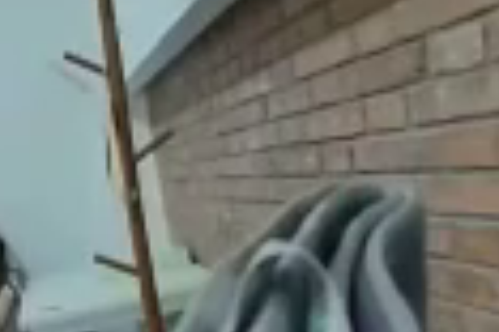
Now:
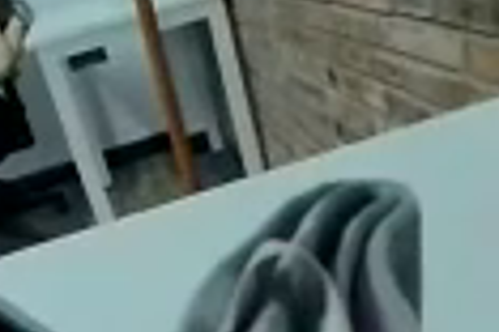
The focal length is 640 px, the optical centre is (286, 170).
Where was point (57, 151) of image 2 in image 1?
out of view
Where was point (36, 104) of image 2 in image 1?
out of view
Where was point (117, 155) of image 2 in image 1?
out of view
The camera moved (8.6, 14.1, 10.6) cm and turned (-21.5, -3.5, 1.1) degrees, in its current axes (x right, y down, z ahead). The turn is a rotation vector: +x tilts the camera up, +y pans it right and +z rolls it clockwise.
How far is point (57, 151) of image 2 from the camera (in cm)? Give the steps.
In image 1: out of view, so can't triangulate
Depth by eye ≈ 260.2 cm
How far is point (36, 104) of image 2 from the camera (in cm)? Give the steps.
In image 1: out of view, so can't triangulate
Depth by eye ≈ 250.6 cm
